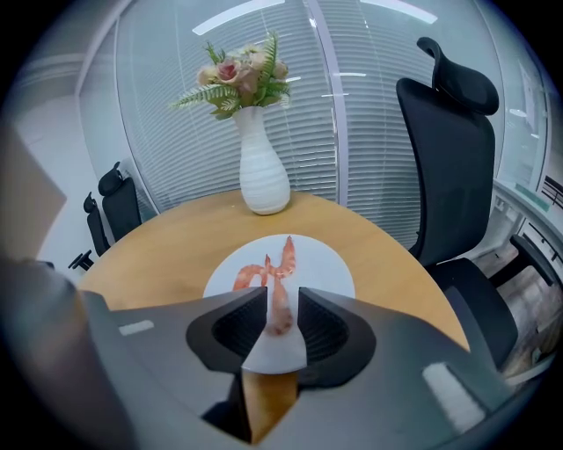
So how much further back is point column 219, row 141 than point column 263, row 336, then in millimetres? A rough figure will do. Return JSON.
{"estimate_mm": 346}

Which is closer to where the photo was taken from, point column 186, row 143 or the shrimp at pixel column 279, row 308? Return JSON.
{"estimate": "shrimp at pixel column 279, row 308"}

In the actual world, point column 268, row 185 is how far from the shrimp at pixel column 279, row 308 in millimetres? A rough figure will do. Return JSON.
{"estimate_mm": 196}

